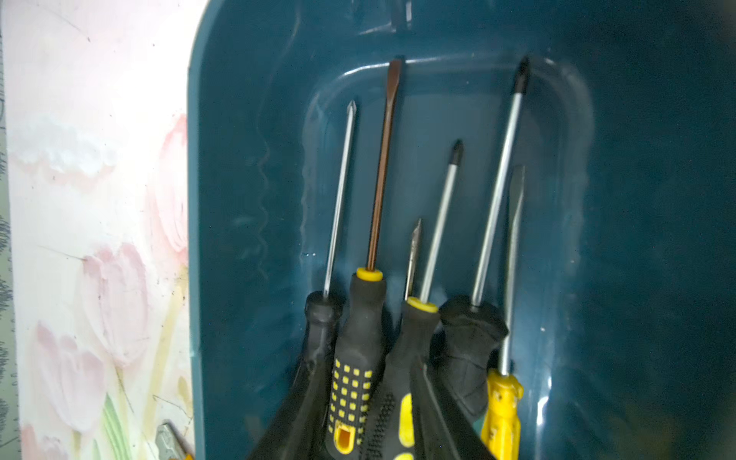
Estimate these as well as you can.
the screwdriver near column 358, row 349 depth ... 0.13 m.
